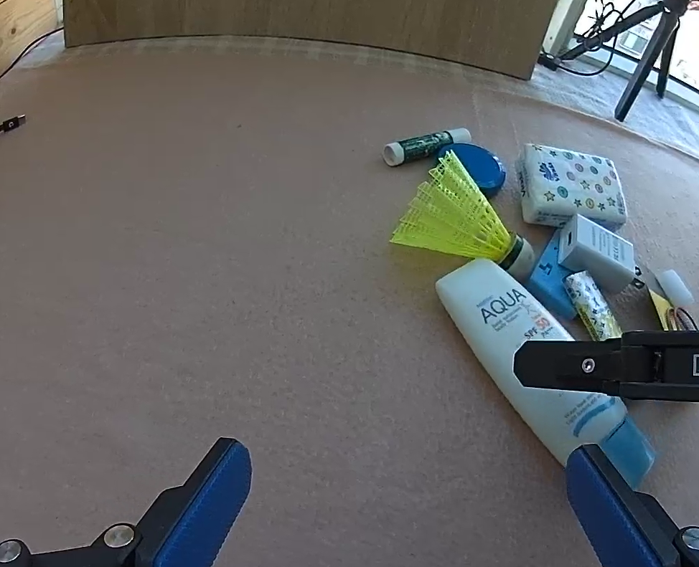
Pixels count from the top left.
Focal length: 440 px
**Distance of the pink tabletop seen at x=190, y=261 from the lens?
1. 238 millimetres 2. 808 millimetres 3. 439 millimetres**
1

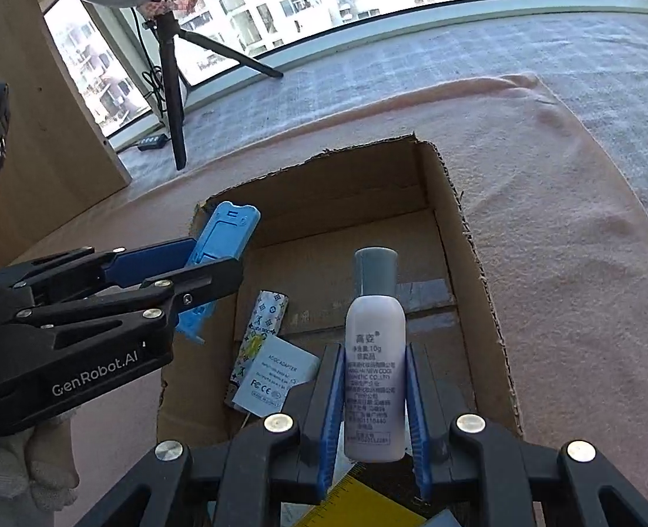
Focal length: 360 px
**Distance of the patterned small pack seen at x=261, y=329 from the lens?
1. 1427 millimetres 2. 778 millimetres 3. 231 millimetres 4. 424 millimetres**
3

